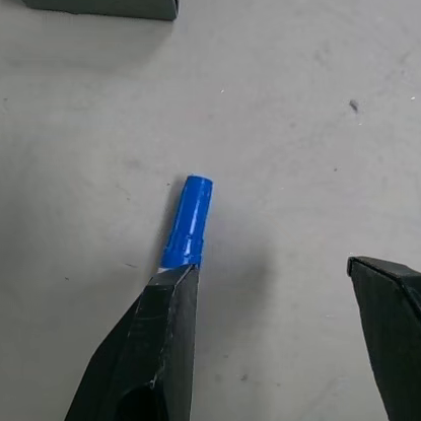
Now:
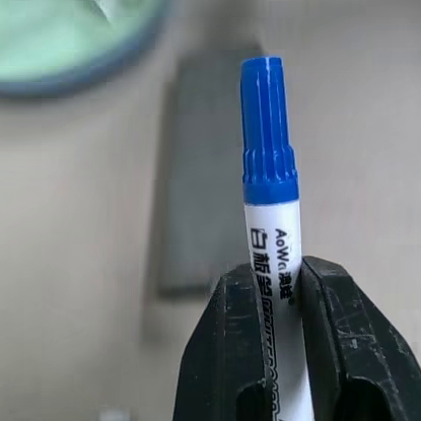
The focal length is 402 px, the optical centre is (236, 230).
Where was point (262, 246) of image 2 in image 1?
moved
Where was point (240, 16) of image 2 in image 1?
out of view
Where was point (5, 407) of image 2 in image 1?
out of view
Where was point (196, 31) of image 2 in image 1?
out of view
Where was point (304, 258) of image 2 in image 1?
on the gripper
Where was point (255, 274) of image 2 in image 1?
on the gripper
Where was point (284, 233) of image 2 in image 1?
moved
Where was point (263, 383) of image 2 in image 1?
on the gripper
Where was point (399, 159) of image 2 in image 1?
out of view
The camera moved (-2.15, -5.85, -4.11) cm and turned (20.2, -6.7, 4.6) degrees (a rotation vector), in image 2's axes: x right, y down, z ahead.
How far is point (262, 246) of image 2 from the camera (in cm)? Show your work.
In image 1: it moved, so can't triangulate
Depth by eye ~ 9.3 cm
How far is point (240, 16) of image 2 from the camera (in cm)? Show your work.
In image 1: out of view, so can't triangulate
Depth by eye ~ 27.9 cm
